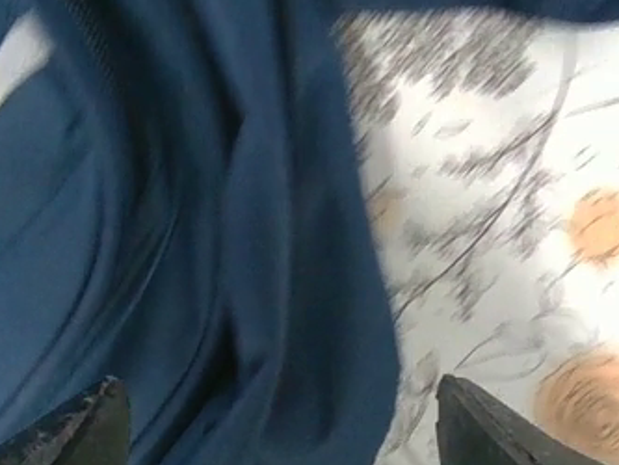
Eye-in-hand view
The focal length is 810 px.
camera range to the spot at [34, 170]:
17.1 centimeters.
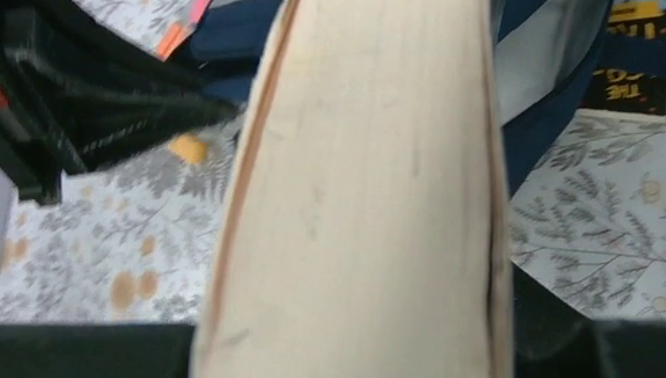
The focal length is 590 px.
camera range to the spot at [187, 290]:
58.4 centimeters.
